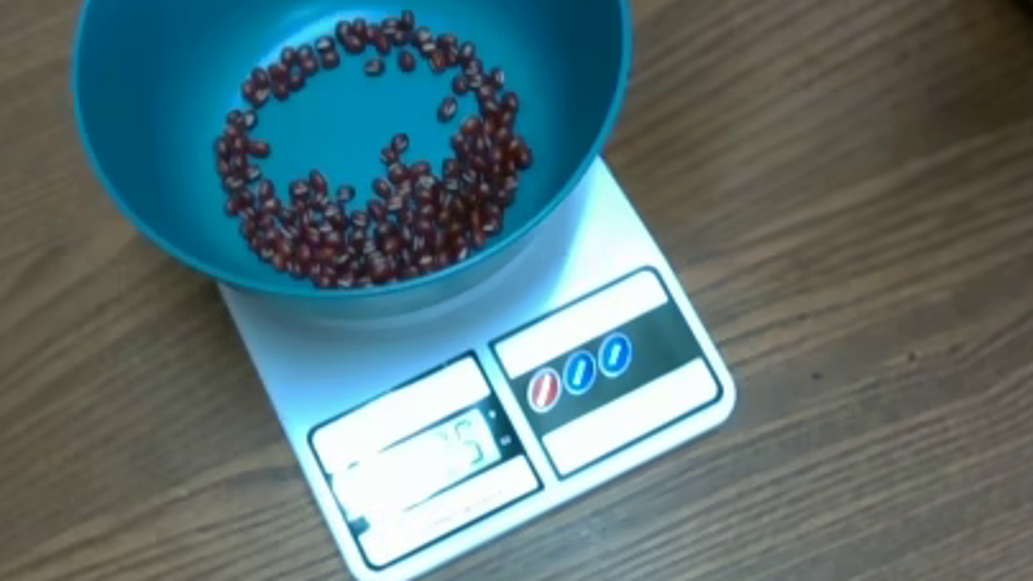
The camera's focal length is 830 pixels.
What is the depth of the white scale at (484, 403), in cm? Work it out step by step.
Actual size ≈ 15.2 cm
Opposite edges: (292, 446), (673, 272)
Size in pixels = √((673 − 292)² + (446 − 272)²) = 419 px
Distance from the camera = focal length × actual size ÷ size in pixels = 830 × 15.2 ÷ 419 = 30.1 cm
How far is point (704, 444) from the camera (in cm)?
30.6
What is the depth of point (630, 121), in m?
0.34
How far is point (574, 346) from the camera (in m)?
0.30
